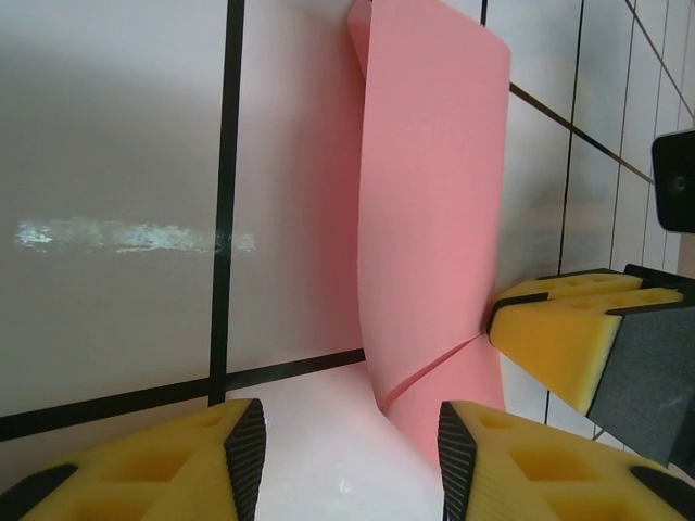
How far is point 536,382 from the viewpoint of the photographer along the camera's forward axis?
0.222m

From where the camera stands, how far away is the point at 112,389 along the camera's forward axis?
7.8 cm

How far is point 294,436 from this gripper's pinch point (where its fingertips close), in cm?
2.4

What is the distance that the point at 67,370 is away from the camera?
0.238 ft

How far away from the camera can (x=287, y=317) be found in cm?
10.5

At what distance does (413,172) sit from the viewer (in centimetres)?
12.1

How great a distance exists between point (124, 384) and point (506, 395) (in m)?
0.170

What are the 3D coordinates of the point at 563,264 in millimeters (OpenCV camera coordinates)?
(120, 1, 235)

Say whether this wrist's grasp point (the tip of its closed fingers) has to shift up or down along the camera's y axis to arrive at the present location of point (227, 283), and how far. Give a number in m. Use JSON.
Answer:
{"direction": "up", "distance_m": 0.030}

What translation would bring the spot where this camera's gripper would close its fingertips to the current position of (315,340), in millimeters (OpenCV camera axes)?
(-9, -14, 18)

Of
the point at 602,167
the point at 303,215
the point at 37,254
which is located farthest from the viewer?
the point at 602,167

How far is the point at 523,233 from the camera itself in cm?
19.6

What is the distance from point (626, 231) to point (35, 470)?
0.372 meters

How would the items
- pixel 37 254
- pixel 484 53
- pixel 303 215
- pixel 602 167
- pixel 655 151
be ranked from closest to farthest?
1. pixel 37 254
2. pixel 303 215
3. pixel 484 53
4. pixel 655 151
5. pixel 602 167

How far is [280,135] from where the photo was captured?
99 mm

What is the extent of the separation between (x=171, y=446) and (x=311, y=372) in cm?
4.5

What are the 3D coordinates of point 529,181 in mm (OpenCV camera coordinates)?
(84, -37, 196)

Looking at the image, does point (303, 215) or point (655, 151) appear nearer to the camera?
point (303, 215)

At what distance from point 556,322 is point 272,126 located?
11.1 cm

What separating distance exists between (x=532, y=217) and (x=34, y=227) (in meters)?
0.193

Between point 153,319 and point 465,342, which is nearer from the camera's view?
point 153,319

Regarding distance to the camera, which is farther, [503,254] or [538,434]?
[503,254]

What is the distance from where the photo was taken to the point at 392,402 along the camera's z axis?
0.127m

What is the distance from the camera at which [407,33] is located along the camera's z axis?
0.364 ft

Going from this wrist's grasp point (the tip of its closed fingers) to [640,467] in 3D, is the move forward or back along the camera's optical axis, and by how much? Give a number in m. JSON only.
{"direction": "back", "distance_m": 0.030}

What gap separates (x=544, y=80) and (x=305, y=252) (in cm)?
16.0

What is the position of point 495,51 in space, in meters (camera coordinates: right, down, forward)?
(0.051, -0.071, 0.144)
